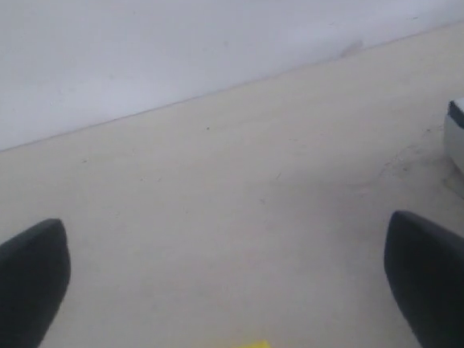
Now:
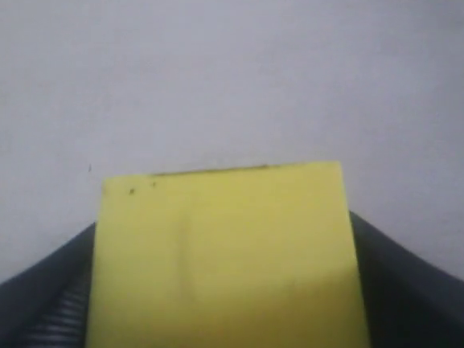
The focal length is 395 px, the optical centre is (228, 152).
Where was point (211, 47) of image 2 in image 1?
[164, 260]
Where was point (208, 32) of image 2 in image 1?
[162, 246]
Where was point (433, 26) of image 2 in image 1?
[357, 228]
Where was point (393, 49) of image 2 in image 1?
[324, 254]
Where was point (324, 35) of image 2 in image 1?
[263, 243]
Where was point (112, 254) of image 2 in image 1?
out of view
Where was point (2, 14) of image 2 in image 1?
out of view
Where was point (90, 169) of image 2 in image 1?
out of view
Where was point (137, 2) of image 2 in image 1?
[103, 220]
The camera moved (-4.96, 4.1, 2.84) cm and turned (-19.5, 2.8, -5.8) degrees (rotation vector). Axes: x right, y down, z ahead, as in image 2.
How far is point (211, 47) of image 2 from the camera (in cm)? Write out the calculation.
Same point in image 1: (164, 260)
Lens distortion: small
Corrected for the turn = (164, 260) rotated by (19.5, -2.8, 5.8) degrees = (142, 116)
Shift in x = 142 - 211 = -69 px
Pixels from centre = 142 - 228 = -86 px
Depth = (focal length * move right - pixels from centre * move ahead) / shift = (395 * (-4.96) - (-86) * 2.84) / (-69) = (-1959.2 - (-244.24)) / (-69) = -1714.96 / (-69) = 24.9 cm
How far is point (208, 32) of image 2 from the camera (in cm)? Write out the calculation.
Same point in image 1: (162, 246)
Lens distortion: small
Corrected for the turn = (162, 246) rotated by (19.5, -2.8, 5.8) degrees = (141, 102)
Shift in y = 102 - 32 = 70 px
Pixels from centre = 102 - 152 = -50 px
Depth = (focal length * move down - pixels from centre * move ahead) / shift = (395 * 4.1 - (-50) * 2.84) / 70 = (1619.5 - (-142)) / 70 = 1761.5 / 70 = 25.2 cm
